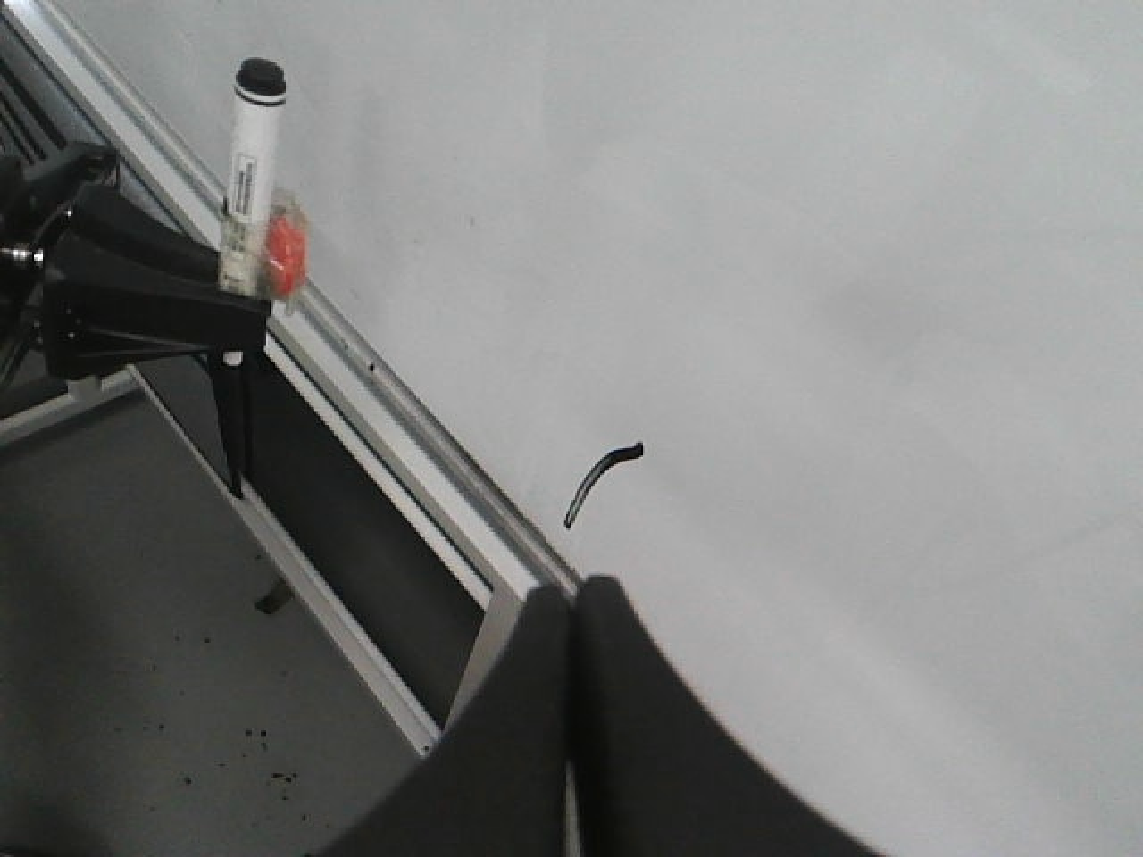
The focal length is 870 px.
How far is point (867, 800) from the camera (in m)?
0.30
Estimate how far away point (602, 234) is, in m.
0.27
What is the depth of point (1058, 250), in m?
0.18
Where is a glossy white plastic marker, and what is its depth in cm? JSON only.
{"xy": [259, 81], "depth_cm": 26.8}
